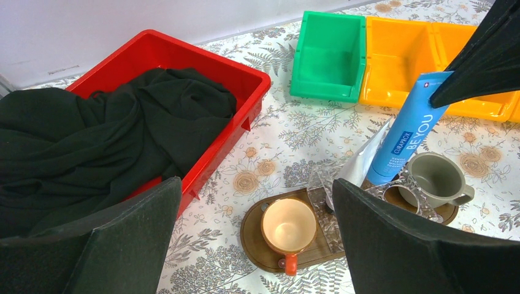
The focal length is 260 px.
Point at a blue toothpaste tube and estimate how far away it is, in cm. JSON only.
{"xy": [417, 119], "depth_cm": 22.4}
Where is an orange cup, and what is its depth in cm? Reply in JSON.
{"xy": [289, 222], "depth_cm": 30.6}
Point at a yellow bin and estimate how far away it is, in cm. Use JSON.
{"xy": [492, 107], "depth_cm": 42.7}
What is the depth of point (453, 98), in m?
0.207
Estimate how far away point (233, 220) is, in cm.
38.5
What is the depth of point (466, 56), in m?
0.191
